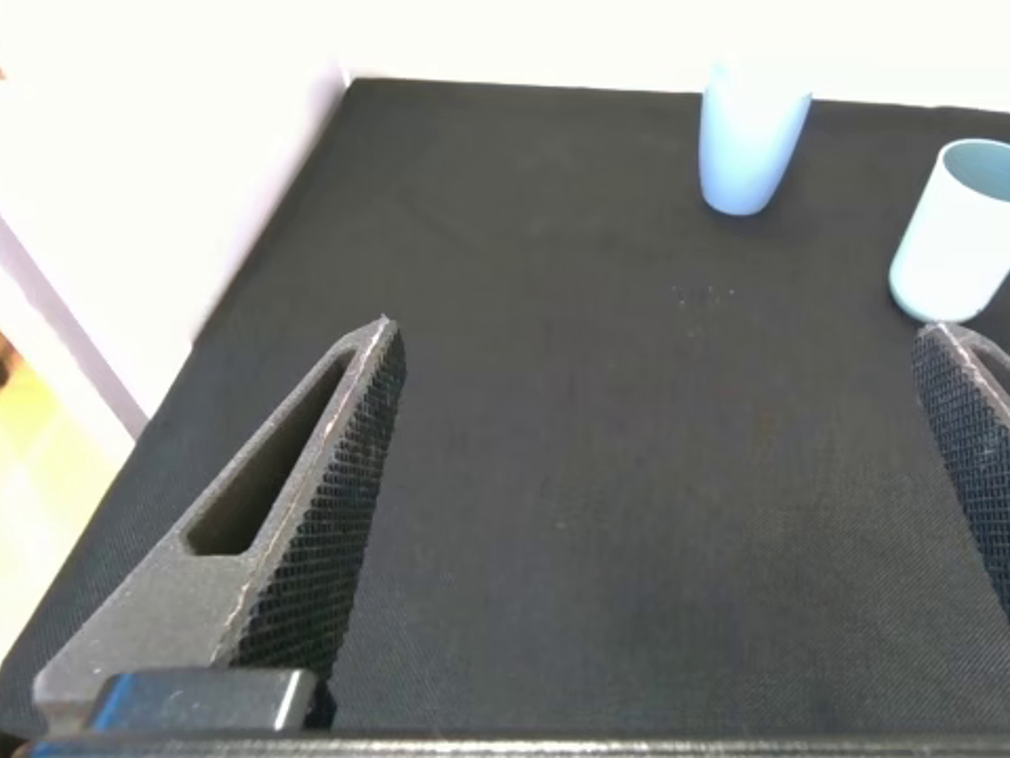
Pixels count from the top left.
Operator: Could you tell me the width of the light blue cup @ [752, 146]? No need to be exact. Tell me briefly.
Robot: The light blue cup @ [752, 146]: about 67 mm.
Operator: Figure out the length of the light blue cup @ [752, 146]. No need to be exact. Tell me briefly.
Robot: I'd put the light blue cup @ [752, 146] at 107 mm.
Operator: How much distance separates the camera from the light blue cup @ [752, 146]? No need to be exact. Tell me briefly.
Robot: It's about 476 mm away.
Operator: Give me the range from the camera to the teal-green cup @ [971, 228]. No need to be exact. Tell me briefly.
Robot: Close to 389 mm.
